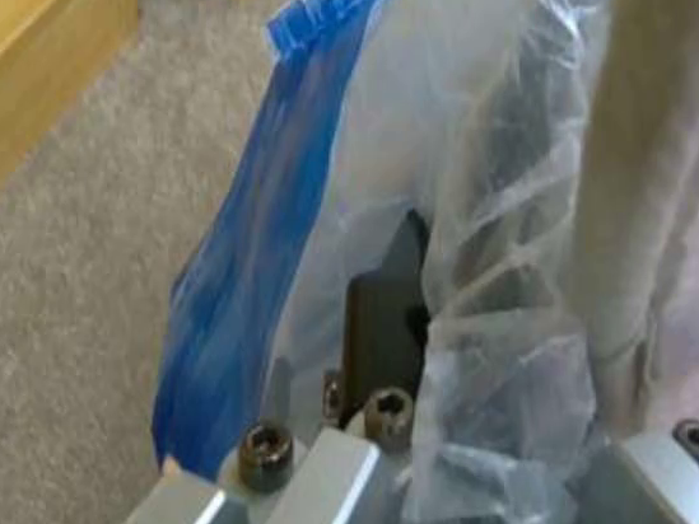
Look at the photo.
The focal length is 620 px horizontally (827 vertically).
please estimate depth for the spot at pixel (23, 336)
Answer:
41.2 centimetres.
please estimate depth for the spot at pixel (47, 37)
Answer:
40.9 centimetres.
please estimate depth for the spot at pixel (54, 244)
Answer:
43.6 centimetres.
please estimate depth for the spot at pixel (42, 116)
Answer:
44.6 centimetres.
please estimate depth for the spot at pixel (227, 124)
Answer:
51.2 centimetres.
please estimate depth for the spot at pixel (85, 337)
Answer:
42.3 centimetres.
